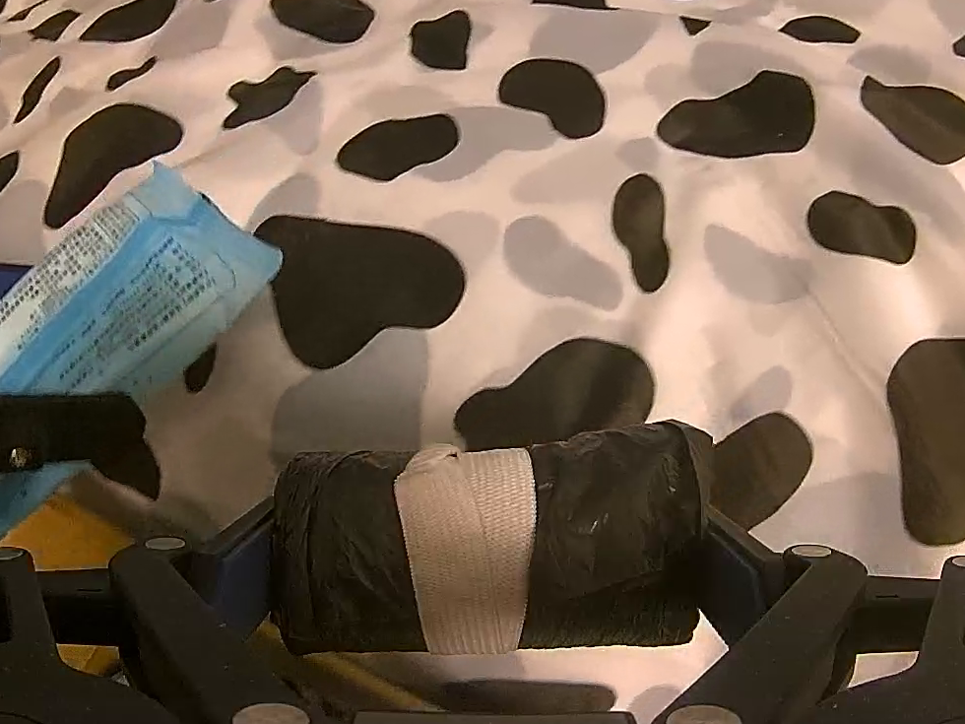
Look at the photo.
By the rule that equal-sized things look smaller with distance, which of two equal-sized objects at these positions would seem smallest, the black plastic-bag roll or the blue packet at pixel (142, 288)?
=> The blue packet.
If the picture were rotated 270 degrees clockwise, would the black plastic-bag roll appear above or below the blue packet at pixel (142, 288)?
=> Above.
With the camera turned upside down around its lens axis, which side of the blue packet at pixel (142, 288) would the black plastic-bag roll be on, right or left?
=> Left.
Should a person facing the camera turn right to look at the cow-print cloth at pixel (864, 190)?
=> No.
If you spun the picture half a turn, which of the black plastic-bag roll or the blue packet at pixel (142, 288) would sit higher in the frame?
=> The black plastic-bag roll.
